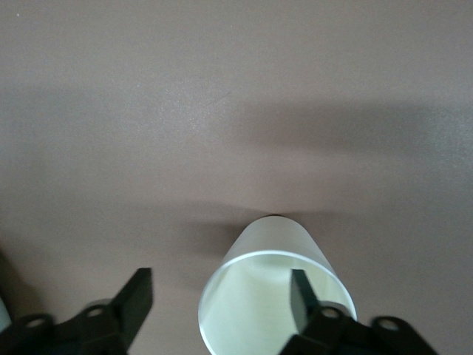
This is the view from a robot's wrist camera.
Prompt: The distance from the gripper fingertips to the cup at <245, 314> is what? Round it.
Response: ~3 cm

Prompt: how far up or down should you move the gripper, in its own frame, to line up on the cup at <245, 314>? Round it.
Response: down 2 cm

